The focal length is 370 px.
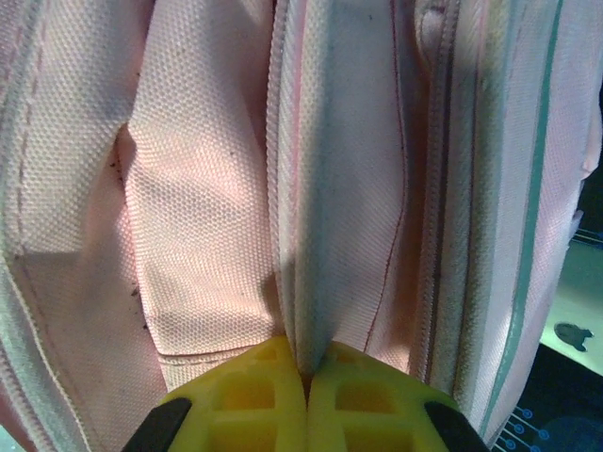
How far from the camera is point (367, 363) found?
0.248ft

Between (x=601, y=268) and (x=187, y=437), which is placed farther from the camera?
(x=601, y=268)

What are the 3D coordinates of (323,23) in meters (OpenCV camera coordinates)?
(0.004, -0.037, 0.067)

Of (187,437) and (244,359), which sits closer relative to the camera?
(187,437)

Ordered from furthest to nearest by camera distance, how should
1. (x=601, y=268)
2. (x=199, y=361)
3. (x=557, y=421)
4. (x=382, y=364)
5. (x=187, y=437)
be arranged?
(x=557, y=421), (x=601, y=268), (x=199, y=361), (x=382, y=364), (x=187, y=437)

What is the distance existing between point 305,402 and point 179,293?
43 millimetres

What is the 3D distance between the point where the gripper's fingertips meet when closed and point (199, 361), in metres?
0.03

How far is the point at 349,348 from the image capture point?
8.3 centimetres

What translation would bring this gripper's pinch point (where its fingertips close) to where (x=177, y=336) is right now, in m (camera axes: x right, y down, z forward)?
(-0.033, -0.006, 0.001)

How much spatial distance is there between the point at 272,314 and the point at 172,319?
26mm

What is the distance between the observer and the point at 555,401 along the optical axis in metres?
0.77

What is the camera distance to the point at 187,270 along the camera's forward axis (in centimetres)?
8.8

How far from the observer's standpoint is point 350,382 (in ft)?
0.23

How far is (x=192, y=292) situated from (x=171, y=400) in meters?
0.03

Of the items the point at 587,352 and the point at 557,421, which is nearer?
the point at 587,352

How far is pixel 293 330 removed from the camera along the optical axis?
81 mm

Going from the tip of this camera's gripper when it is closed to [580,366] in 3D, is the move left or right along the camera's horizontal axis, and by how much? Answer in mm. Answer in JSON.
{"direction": "right", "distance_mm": 604}

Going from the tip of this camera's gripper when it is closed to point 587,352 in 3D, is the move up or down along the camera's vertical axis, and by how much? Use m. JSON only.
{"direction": "down", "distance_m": 0.132}

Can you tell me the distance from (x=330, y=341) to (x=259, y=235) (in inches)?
1.15

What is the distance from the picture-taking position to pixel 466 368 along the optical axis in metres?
0.10

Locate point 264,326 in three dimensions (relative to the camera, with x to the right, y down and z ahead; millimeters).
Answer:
(-9, 25, 91)

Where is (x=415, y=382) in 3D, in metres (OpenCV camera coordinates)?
(0.021, 0.030, 0.069)

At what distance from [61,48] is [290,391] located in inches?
2.93

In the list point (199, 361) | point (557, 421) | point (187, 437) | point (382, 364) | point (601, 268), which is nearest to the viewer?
point (187, 437)

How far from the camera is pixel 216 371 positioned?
0.07 m

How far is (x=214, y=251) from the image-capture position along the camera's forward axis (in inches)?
3.36
